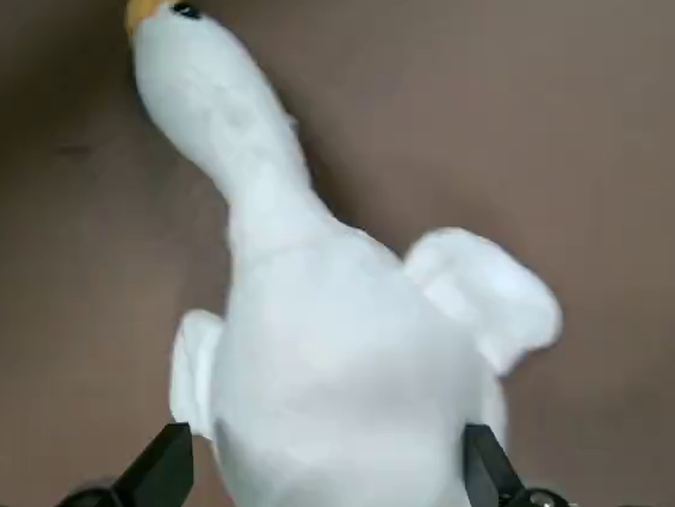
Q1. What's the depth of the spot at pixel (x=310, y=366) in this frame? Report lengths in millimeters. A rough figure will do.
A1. 143

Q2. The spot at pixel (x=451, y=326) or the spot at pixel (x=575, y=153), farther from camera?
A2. spot at pixel (x=575, y=153)

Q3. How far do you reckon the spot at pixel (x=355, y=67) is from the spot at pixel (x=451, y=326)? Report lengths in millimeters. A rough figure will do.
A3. 134

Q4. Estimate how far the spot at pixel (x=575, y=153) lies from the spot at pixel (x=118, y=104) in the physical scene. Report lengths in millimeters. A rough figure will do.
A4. 222

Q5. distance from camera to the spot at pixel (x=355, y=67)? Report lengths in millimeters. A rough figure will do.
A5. 222

